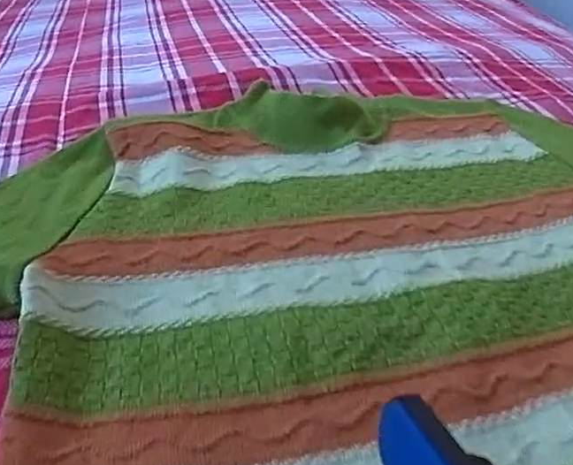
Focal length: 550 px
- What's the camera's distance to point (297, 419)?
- 0.210 m
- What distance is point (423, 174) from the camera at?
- 0.377 m
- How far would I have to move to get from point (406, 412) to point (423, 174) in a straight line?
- 0.290 m
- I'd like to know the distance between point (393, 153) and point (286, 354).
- 0.215 m
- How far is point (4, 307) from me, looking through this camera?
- 0.258 m
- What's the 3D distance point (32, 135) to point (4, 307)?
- 0.222 m
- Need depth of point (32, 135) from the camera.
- 0.426 m
